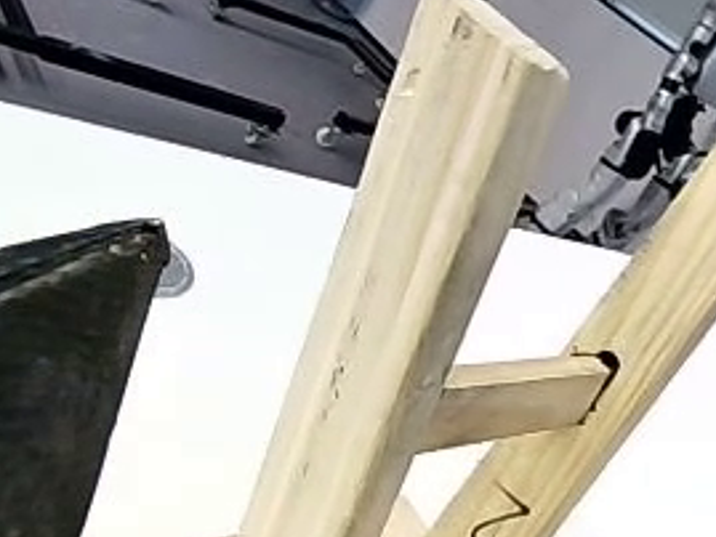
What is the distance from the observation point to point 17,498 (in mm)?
76

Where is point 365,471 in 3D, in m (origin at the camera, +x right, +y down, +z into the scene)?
(0.003, 0.048, 0.202)

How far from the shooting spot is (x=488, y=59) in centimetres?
15.5

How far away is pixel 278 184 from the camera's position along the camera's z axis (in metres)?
0.61

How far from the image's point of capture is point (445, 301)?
6.95 inches

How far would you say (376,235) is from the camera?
0.616 ft

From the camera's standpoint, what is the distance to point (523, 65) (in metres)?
0.15

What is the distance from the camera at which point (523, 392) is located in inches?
9.08

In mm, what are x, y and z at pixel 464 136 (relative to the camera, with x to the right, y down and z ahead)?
(22, -27, 161)

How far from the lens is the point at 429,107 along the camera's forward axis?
17.0 cm

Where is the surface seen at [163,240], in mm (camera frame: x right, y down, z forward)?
(-23, -4, 103)

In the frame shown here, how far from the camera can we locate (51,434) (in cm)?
8.1
